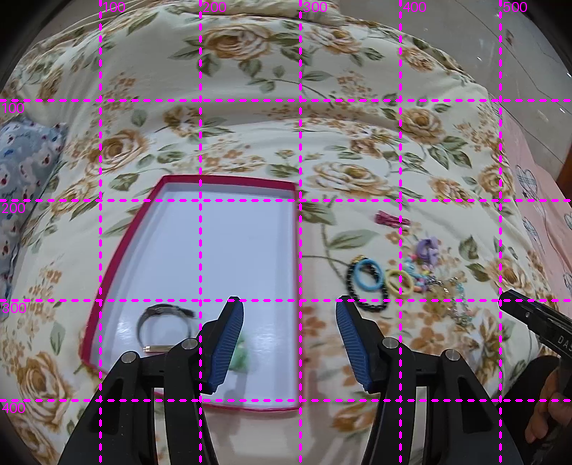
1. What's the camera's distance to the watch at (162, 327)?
183mm
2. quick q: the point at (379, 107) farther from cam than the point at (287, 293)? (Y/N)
Y
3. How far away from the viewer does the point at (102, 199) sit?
308mm
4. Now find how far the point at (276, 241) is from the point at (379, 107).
527mm
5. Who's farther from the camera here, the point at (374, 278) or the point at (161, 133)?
The point at (161, 133)
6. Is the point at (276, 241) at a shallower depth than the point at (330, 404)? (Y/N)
N
